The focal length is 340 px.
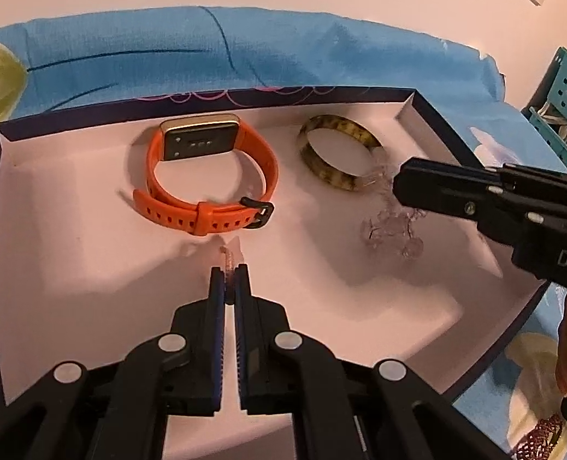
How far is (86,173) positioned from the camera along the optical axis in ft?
0.480

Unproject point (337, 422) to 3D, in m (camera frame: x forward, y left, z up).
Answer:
(0.060, -0.012, -0.039)

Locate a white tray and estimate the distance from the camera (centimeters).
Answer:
(93,329), 11.3 centimeters

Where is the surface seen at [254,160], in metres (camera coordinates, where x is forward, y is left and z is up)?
(0.178, 0.015, 0.037)

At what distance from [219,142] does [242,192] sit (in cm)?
3.0

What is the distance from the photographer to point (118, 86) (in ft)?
0.656

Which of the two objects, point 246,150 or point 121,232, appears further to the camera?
point 246,150

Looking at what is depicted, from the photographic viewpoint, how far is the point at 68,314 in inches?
4.40

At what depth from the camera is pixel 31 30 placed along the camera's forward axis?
14.4cm

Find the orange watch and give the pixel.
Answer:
(210, 187)

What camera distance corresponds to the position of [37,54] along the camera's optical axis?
0.154 m

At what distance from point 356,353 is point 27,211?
16.8cm

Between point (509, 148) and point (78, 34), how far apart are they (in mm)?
441

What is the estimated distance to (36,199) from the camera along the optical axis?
5.09 inches

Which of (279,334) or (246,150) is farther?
(246,150)

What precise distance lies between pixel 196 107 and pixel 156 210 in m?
0.066

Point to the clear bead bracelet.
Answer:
[390,228]

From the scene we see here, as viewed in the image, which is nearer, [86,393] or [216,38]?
[86,393]

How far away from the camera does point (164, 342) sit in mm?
79

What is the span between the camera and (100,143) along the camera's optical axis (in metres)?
0.151
